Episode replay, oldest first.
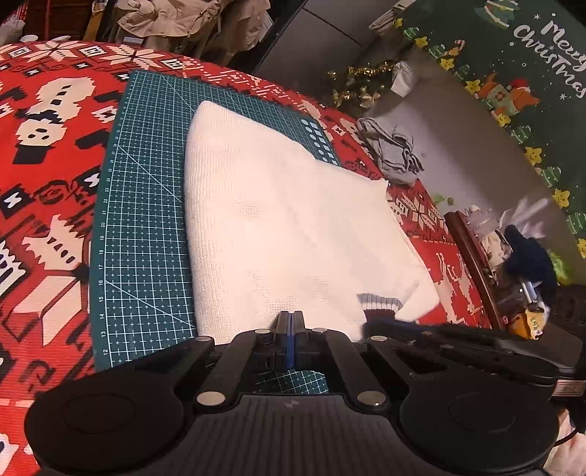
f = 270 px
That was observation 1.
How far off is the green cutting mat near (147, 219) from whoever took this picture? approximately 16.8 centimeters
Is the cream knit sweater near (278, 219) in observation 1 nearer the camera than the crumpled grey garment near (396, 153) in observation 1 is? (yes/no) yes
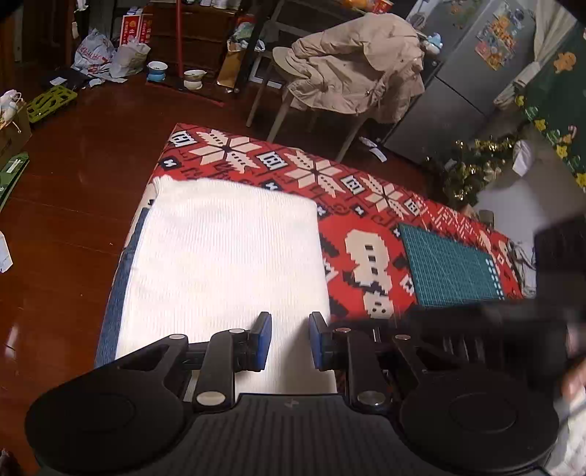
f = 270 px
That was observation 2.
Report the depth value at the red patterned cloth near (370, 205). approximately 39.7 centimeters
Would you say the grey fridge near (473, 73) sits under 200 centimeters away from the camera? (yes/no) yes
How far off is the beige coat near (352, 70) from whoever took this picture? approximately 78.4 centimeters
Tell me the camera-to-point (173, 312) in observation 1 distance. approximately 15.1 centimeters
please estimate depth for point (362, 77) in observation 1 approximately 122.9 centimeters
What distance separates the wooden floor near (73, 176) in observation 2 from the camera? approximately 74.7 centimeters
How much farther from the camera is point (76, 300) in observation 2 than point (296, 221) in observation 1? 37.2 centimeters
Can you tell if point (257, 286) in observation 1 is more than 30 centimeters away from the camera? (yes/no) no
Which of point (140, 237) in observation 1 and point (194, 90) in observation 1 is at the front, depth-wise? point (140, 237) in observation 1
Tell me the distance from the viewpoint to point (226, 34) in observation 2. approximately 110.3 centimeters
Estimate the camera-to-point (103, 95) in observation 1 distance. approximately 19.5 centimeters
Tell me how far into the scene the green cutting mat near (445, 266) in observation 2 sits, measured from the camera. approximately 39.6 centimeters
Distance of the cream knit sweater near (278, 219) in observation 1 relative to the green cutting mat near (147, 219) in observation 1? approximately 9.4 centimeters
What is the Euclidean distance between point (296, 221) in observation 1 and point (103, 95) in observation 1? approximately 24.3 centimeters
